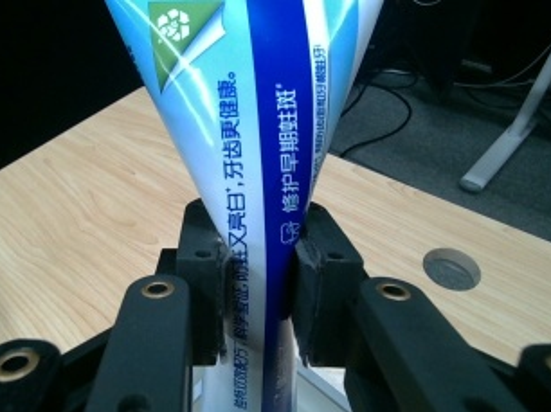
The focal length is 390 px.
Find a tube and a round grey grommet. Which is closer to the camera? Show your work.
Tube: pixel (263, 162), depth ≈ 7.8 cm
Round grey grommet: pixel (452, 268), depth ≈ 38.0 cm
Comparison: 7.8 < 38.0
Closer to the camera: tube
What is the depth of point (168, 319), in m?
0.06
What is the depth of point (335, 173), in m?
0.47
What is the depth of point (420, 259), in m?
0.38
